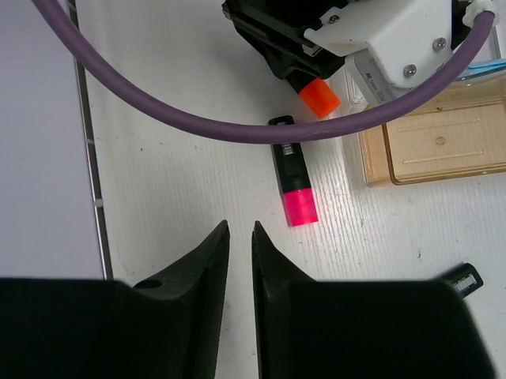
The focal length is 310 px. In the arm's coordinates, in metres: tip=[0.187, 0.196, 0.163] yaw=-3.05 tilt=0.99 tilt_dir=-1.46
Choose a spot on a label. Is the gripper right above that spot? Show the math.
Label: at (466, 279)
Spot straight below the gripper: (250, 227)
Gap right in the image: about 0.196 m
Gap up in the image: about -0.045 m
Image right, in the arm's axes = (cos(yaw), sin(yaw)) = (cos(-3.05), sin(-3.05)) = (-0.996, -0.091)
Image up, in the arm's axes = (-sin(yaw), cos(yaw)) = (0.091, -0.996)
Move = gap right * image right + gap up * image up = 0.196 * (-0.996, -0.091) + (-0.045) * (0.091, -0.996) = (-0.199, 0.027) m
Target = tip + move = (0.187, 0.196) + (-0.199, 0.027) = (-0.012, 0.223) m
Length of the move = sqrt((-0.199)^2 + 0.027^2) = 0.201 m
Lined up (within 0.02 m)? 0.201 >= 0.02, so no
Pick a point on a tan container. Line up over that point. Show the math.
Tan container: at (443, 142)
Spot straight below the gripper: (250, 227)
Gap right in the image: about 0.185 m
Gap up in the image: about 0.083 m
Image right, in the arm's axes = (cos(yaw), sin(yaw)) = (cos(-3.05), sin(-3.05)) = (-0.996, -0.091)
Image up, in the arm's axes = (-sin(yaw), cos(yaw)) = (0.091, -0.996)
Move = gap right * image right + gap up * image up = 0.185 * (-0.996, -0.091) + 0.083 * (0.091, -0.996) = (-0.177, -0.100) m
Target = tip + move = (0.187, 0.196) + (-0.177, -0.100) = (0.010, 0.096) m
Length of the move = sqrt((-0.177)^2 + (-0.100)^2) = 0.203 m
Already lined up (within 0.02 m)? 0.203 >= 0.02, so no
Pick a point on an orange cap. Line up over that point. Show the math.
Orange cap: at (319, 96)
Spot straight below the gripper: (250, 227)
Gap right in the image: about 0.061 m
Gap up in the image: about 0.117 m
Image right, in the arm's axes = (cos(yaw), sin(yaw)) = (cos(-3.05), sin(-3.05)) = (-0.996, -0.091)
Image up, in the arm's axes = (-sin(yaw), cos(yaw)) = (0.091, -0.996)
Move = gap right * image right + gap up * image up = 0.061 * (-0.996, -0.091) + 0.117 * (0.091, -0.996) = (-0.050, -0.122) m
Target = tip + move = (0.187, 0.196) + (-0.050, -0.122) = (0.137, 0.074) m
Length of the move = sqrt((-0.050)^2 + (-0.122)^2) = 0.132 m
Already lined up (within 0.02 m)? 0.132 >= 0.02, so no
